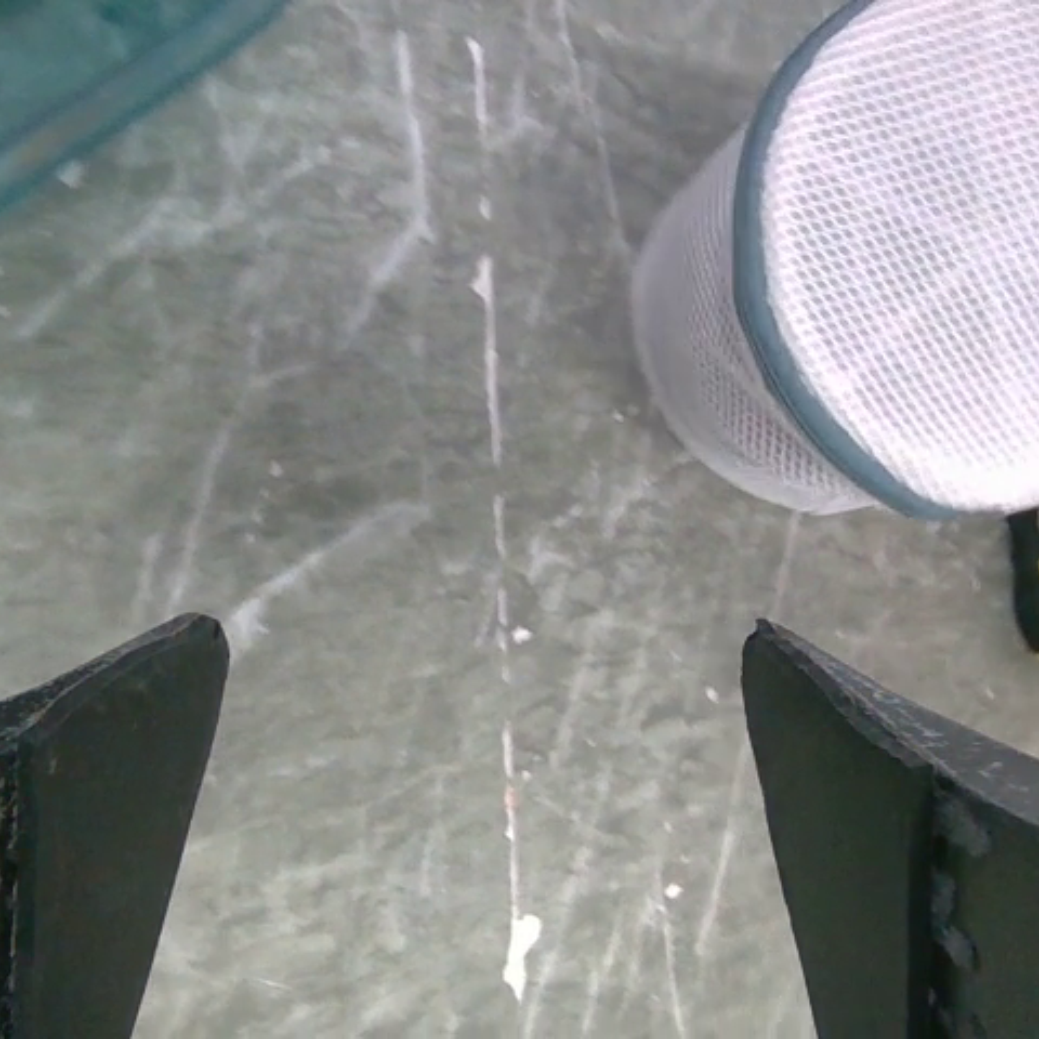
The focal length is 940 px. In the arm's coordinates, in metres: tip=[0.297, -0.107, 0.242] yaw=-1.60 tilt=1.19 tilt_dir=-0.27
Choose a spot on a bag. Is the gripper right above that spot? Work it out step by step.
Bag: pixel (966, 241)
Where the gripper would land: (179, 697)
Error right in the image: about 0.158 m
Error up in the image: about 0.124 m
Image right, in the arm's axes = (cos(yaw), sin(yaw)) = (cos(-1.60), sin(-1.60)) = (-0.029, -1.000)
Image up, in the arm's axes = (-sin(yaw), cos(yaw)) = (1.000, -0.029)
Move = error right * image right + error up * image up = 0.158 * (-0.029, -1.000) + 0.124 * (1.000, -0.029) = (0.119, -0.162) m
New position = tip + move = (0.297, -0.107) + (0.119, -0.162) = (0.416, -0.269) m
Distance to move = sqrt(0.119^2 + (-0.162)^2) = 0.201 m
Lined up (within 0.02 m)? 0.201 >= 0.02, so no
